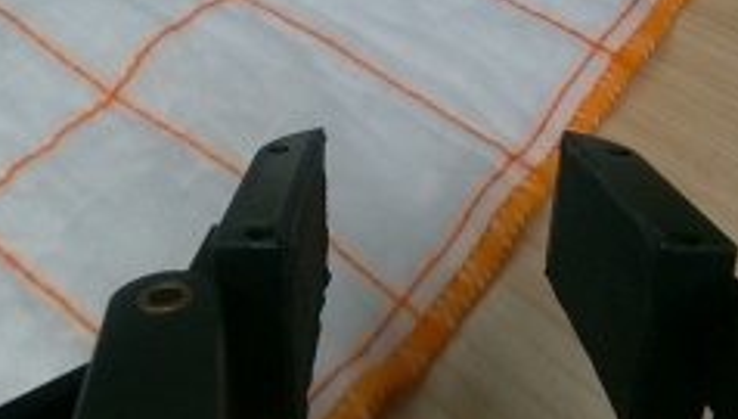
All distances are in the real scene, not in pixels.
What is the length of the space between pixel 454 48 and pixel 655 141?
57 mm

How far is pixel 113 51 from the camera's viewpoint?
0.570 ft

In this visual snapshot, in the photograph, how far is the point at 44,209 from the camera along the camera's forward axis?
151 millimetres

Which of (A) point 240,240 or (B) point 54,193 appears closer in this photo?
(A) point 240,240

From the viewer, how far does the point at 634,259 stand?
0.076m

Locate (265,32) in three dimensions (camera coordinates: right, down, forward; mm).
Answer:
(-28, -48, 179)

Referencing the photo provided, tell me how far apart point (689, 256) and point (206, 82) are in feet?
0.426

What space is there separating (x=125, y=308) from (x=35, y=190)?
0.321 ft

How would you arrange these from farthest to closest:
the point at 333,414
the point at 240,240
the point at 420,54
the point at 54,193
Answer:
the point at 420,54 > the point at 54,193 > the point at 333,414 > the point at 240,240

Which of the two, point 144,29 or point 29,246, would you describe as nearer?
point 29,246

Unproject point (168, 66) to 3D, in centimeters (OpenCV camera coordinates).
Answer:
(-5.2, -3.7, 17.2)

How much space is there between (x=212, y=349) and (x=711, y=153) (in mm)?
145

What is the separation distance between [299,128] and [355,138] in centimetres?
1.4

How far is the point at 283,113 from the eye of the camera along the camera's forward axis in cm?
16.6

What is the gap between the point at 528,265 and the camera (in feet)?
0.491

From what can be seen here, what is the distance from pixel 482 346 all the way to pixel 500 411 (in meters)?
0.013

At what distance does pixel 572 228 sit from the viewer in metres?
0.092

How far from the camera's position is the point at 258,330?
76mm

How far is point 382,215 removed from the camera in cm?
15.4

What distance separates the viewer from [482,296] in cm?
14.6

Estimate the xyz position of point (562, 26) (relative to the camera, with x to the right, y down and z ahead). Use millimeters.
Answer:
(54, -51, 184)

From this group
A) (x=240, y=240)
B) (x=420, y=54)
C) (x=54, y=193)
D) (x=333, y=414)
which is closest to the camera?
(x=240, y=240)

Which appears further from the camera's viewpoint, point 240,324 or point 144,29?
point 144,29
